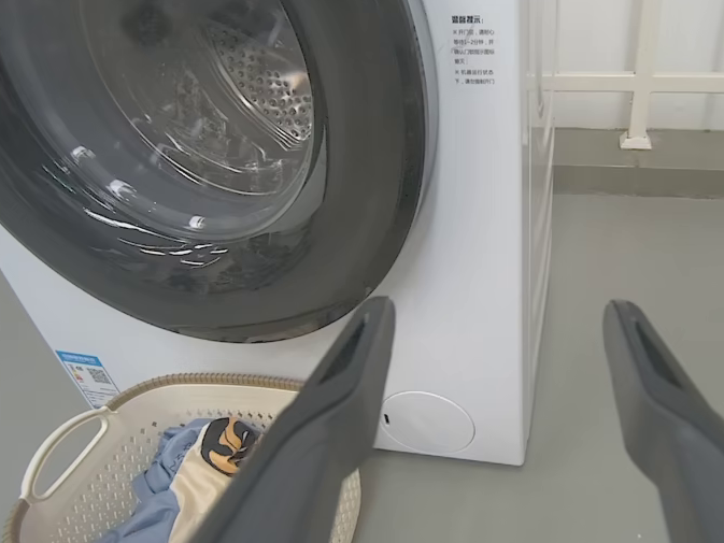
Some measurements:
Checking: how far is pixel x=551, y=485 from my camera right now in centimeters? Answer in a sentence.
It's about 58.3 centimeters away.
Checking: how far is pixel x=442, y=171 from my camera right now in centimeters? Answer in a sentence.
It's about 40.1 centimeters away.
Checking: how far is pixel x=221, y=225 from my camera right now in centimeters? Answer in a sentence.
It's about 53.1 centimeters away.
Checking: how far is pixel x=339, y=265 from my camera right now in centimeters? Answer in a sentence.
It's about 44.3 centimeters away.
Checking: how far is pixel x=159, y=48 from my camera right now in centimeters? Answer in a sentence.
It's about 49.1 centimeters away.
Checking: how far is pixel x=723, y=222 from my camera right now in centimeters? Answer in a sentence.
It's about 94.0 centimeters away.
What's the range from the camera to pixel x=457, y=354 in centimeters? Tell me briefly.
Approximately 50.9 centimeters.
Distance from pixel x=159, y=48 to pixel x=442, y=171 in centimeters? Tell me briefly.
Around 27.6 centimeters, point to point.
